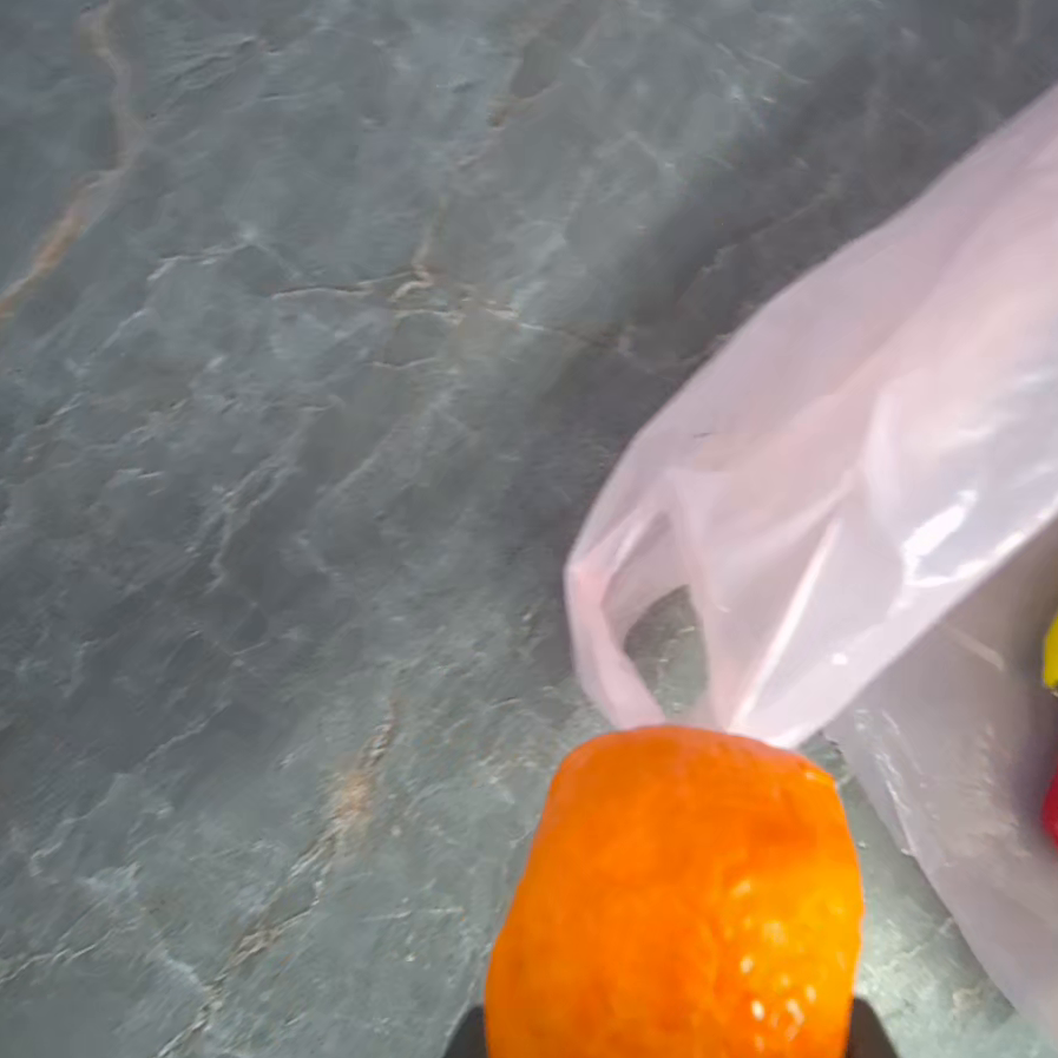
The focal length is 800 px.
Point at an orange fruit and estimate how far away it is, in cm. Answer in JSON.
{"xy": [672, 968], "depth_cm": 7.3}
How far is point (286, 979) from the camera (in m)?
0.227
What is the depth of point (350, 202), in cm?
25.1
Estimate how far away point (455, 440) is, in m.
0.248
